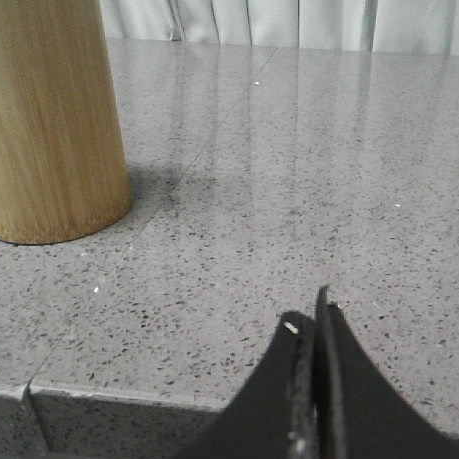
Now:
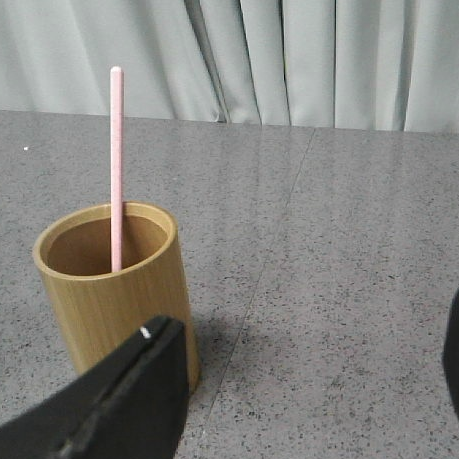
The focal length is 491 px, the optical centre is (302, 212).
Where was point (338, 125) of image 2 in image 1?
[303, 44]
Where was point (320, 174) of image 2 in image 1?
[282, 75]
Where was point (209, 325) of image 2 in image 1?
[147, 170]
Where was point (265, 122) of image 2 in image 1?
[224, 41]
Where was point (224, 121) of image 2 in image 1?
[179, 39]
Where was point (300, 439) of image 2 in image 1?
[250, 252]
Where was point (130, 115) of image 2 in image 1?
hidden
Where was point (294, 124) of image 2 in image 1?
[255, 43]
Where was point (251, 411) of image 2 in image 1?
[192, 232]
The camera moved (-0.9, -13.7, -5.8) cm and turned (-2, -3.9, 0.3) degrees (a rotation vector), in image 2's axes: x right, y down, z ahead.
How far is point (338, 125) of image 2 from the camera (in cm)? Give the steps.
Match in image 1: (303, 44)
Lens distortion: small
With the camera's turn undone = (303, 44) rotated by (2, 3.9, -0.3) degrees = (336, 24)
Parallax in y = 24 - 125 = -101 px
Pixels from centre = 24 - 212 = -188 px
Depth = (focal length × move down - pixels from centre × move ahead) / parallax = (491 × (-13.7) - (-188) × (-5.8)) / (-101) = (-6726.7 - 1090.4) / (-101) = -7817.1 / (-101) = 77.4 cm
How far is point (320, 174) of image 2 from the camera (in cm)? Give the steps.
Match in image 1: (282, 75)
Lens distortion: small
With the camera's turn undone = (282, 75) rotated by (2, 3.9, -0.3) degrees = (315, 56)
Parallax in y = 56 - 174 = -118 px
Pixels from centre = 56 - 212 = -156 px
Depth = (focal length × move down - pixels from centre × move ahead) / parallax = (491 × (-13.7) - (-156) × (-5.8)) / (-118) = (-6726.7 - 904.8) / (-118) = -7631.5 / (-118) = 64.7 cm
